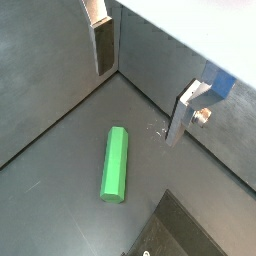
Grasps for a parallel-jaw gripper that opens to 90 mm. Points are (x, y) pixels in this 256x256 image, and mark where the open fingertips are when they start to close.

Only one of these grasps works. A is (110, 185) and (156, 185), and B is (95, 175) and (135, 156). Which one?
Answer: B

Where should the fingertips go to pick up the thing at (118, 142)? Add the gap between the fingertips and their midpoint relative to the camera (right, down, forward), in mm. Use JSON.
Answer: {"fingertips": [[100, 164], [132, 168]], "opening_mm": 61, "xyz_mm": [-17, 53, 298]}

